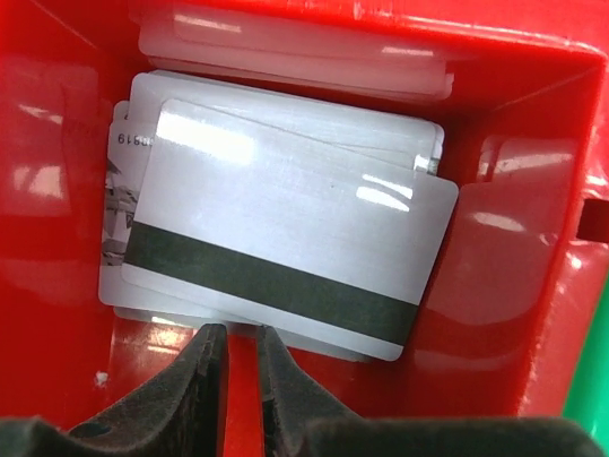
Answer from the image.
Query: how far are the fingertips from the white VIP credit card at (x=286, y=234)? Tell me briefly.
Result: 3.4 cm away.
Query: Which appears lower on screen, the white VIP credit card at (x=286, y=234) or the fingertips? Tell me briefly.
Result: The fingertips are lower in the photo.
